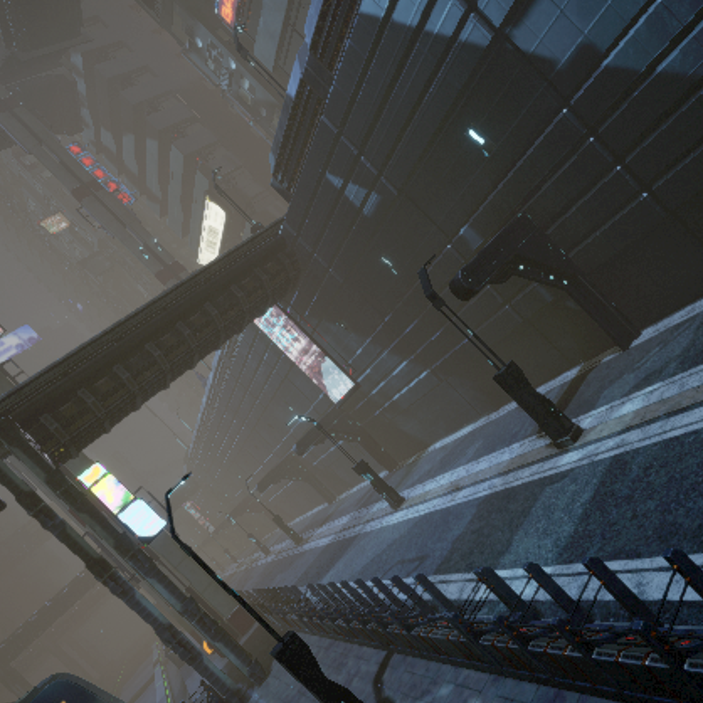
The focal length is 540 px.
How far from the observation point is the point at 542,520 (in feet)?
35.0

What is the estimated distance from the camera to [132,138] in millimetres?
52361

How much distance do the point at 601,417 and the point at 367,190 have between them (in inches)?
437

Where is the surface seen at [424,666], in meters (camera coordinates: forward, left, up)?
(9.91, -1.42, -5.99)

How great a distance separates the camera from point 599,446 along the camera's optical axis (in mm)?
11208

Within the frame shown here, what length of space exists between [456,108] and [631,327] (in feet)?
25.9

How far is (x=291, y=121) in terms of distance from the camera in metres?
20.1

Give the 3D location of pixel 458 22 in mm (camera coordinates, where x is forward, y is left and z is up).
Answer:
(13266, -2686, 8043)

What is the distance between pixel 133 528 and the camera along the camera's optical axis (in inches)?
728

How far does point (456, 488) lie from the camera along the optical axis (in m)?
17.4

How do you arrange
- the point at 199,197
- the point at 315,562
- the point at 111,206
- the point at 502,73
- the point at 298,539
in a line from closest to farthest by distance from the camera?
the point at 502,73 → the point at 315,562 → the point at 298,539 → the point at 111,206 → the point at 199,197

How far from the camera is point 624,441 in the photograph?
1044 centimetres

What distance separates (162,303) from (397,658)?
15310 mm

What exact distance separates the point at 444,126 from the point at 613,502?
1135 cm

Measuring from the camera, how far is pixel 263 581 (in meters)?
36.7

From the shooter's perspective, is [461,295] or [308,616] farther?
[308,616]

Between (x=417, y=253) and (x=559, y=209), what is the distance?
6019 millimetres

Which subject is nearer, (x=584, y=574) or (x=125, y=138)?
(x=584, y=574)

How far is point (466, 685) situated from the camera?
27.4ft

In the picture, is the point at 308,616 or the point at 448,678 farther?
the point at 308,616

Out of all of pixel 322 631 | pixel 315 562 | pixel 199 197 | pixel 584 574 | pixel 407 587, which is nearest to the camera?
pixel 584 574

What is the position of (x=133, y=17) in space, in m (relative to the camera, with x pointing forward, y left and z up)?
(52.34, 19.31, 30.10)

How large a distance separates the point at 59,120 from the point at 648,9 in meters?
55.0
